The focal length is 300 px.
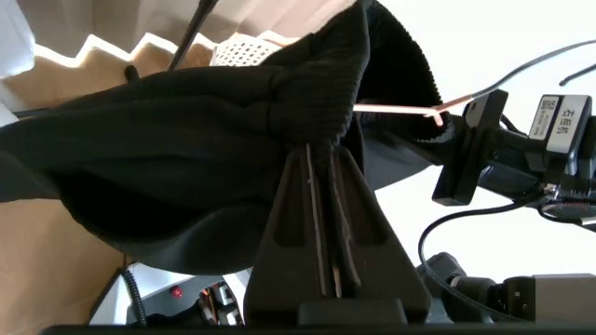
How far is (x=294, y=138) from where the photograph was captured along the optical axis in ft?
0.447

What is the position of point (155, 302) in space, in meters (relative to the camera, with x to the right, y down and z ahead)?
(-0.403, 0.386, 0.855)

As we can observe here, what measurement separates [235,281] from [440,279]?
2.163 feet

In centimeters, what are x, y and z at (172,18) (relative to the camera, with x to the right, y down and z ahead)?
(-44.8, -54.7, 108.8)

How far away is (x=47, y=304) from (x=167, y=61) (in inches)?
37.89

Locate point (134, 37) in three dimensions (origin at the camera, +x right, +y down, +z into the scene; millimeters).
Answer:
(-603, -489, 1116)

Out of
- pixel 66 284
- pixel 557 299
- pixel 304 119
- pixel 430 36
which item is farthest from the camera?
pixel 430 36

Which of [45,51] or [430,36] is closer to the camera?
[45,51]

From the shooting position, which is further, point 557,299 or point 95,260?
point 95,260

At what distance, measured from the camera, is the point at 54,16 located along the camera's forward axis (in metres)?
0.846

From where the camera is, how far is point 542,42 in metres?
1.015

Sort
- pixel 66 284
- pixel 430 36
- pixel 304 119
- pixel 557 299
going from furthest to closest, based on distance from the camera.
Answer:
pixel 430 36 > pixel 66 284 > pixel 557 299 > pixel 304 119

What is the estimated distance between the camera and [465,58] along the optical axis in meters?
1.185

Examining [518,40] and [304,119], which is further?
[518,40]

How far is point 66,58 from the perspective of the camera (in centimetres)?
105.3

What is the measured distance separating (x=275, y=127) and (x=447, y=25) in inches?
53.18

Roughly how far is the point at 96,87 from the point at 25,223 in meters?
0.516

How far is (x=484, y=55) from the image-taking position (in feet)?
3.724

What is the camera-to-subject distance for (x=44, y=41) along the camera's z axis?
919 millimetres

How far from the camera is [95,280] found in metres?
1.002

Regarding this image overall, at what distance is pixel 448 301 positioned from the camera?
1.631ft

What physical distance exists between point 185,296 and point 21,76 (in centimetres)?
90.5

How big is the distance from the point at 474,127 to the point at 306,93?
20.9 cm
